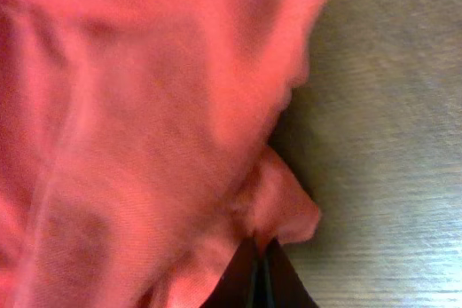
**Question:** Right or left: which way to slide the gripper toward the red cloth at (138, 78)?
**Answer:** left

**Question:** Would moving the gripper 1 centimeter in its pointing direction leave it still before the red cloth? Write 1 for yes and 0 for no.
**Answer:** 1

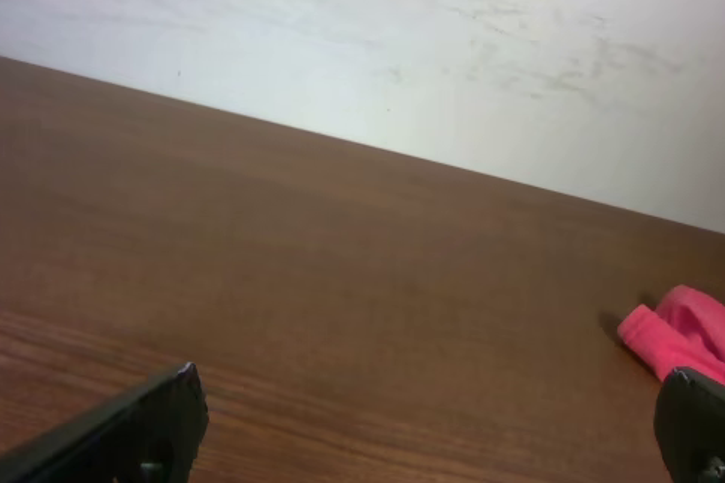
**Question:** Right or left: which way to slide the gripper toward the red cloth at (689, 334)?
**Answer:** right

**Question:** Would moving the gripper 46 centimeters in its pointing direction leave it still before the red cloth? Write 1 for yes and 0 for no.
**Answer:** 0

